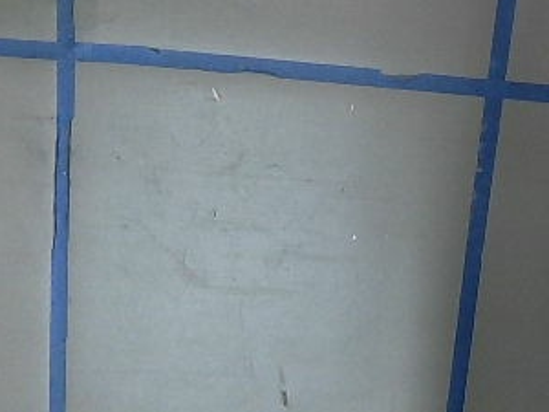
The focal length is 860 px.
**Distance of the surface at 253,303 from the lens? Roughly is fine.**
Roughly 20 inches

**Estimate depth: the surface at 546,220. Roughly is fine.**
Roughly 19 inches

**Tell me the distance from the viewpoint to the surface at 253,97. Roughly is fine.**
Roughly 19 inches

**How far is the surface at 94,405 from me, looking through this camera? Roughly is fine.**
Roughly 21 inches

**Any idea how far the surface at 280,83 is from the surface at 297,129? Roughly is fine.**
Roughly 1 inch

**What's the depth of the surface at 280,83 in this frame? Roughly is fine.**
Roughly 19 inches

**The surface at 275,2: less than 9 inches from camera?**
Nope

**Estimate the distance between the camera and the surface at 297,129. Roughly is fine.**
Roughly 19 inches

